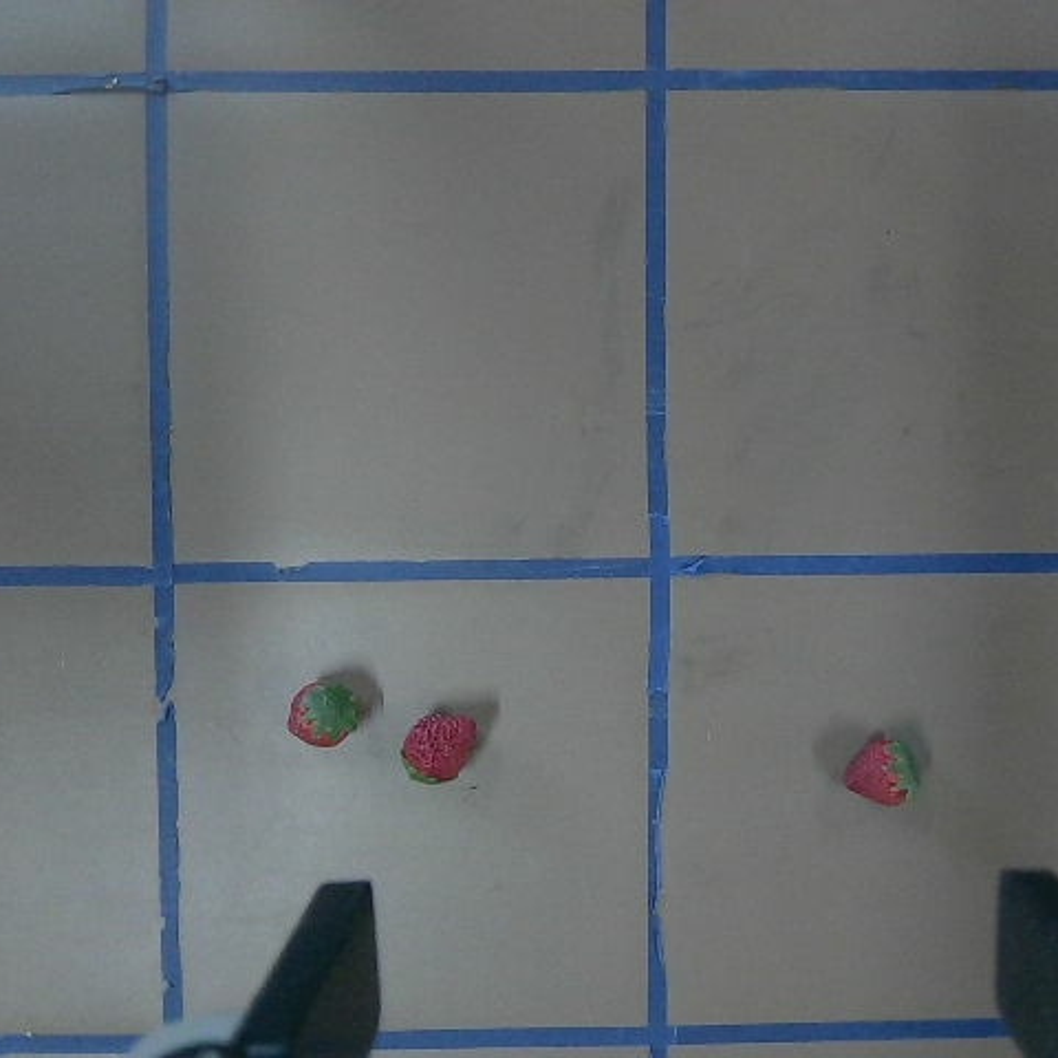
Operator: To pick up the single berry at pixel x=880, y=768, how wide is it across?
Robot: 1.3 in.
